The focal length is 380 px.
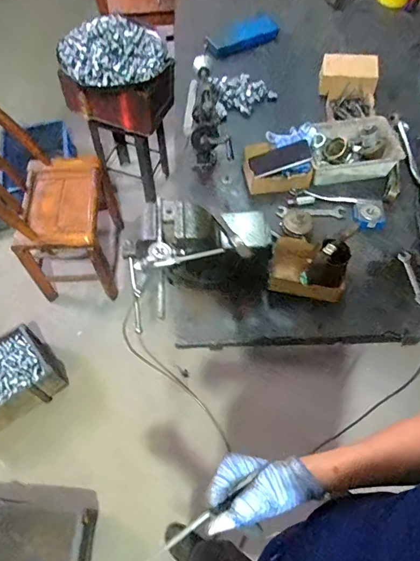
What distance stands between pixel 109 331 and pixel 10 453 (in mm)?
554

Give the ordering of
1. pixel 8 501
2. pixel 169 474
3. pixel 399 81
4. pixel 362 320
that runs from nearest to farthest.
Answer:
1. pixel 362 320
2. pixel 8 501
3. pixel 169 474
4. pixel 399 81

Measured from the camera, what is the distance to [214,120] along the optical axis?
1055 millimetres

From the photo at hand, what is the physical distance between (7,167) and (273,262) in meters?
0.963

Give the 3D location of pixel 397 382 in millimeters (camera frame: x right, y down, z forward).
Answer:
(665, 370, 1305)

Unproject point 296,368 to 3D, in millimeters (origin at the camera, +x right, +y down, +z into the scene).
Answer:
(330, 341, 1401)

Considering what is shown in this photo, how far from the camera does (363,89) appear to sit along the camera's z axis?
4.110 feet

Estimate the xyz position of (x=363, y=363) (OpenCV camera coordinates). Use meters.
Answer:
(0.557, 0.309, 1.346)

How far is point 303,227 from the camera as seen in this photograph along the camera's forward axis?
0.985 meters

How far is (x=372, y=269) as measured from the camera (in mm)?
957

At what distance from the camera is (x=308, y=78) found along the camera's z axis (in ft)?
5.104

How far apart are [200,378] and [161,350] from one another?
18.4cm

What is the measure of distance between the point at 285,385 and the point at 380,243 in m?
0.632

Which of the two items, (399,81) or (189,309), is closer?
(189,309)

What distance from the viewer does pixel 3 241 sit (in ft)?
5.912

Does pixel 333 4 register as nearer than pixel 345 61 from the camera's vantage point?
No

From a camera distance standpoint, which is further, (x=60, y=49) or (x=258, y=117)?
(x=60, y=49)

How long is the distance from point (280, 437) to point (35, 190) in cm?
125.4

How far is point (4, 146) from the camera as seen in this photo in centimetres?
163.1

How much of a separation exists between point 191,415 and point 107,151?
1.330m

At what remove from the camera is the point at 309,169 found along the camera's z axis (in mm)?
1078

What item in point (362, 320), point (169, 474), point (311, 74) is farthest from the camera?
point (311, 74)

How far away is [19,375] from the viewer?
4.093 feet
